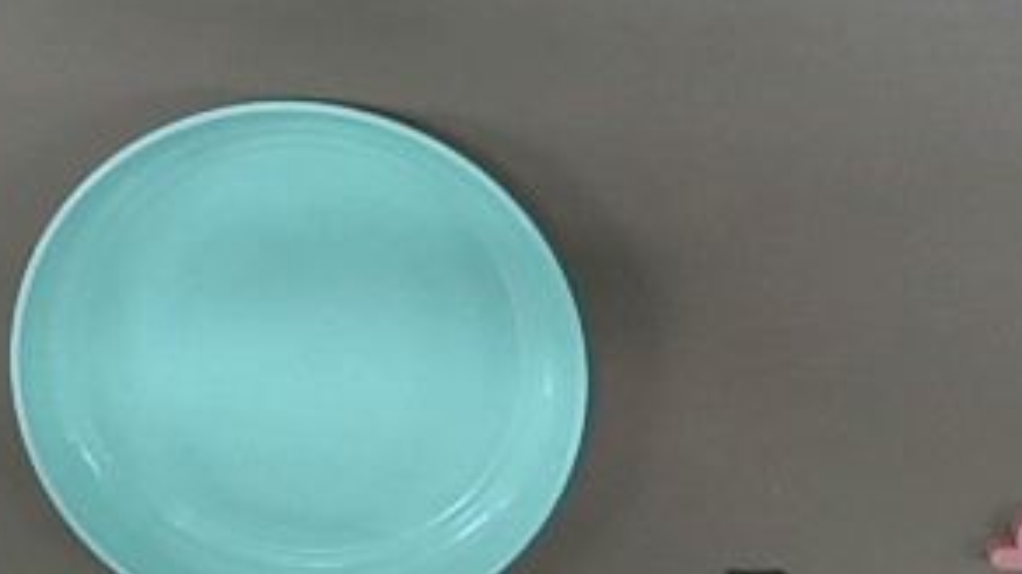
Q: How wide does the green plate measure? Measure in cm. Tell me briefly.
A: Roughly 19.7 cm.
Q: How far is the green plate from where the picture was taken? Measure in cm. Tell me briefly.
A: Roughly 48.4 cm.
